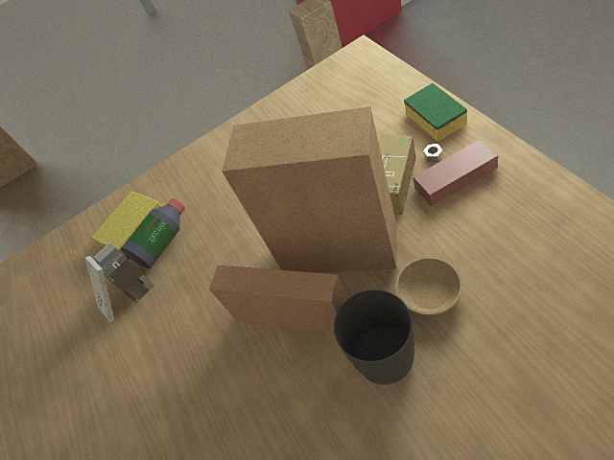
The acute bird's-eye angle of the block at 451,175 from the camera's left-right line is 26 degrees.
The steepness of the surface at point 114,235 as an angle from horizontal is 0 degrees.
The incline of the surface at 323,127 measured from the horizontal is 0 degrees.
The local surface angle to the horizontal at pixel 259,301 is 90 degrees.
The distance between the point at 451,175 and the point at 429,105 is 155 millimetres.
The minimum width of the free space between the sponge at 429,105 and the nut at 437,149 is 18 millimetres.
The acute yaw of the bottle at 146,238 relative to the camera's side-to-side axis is 60 degrees.
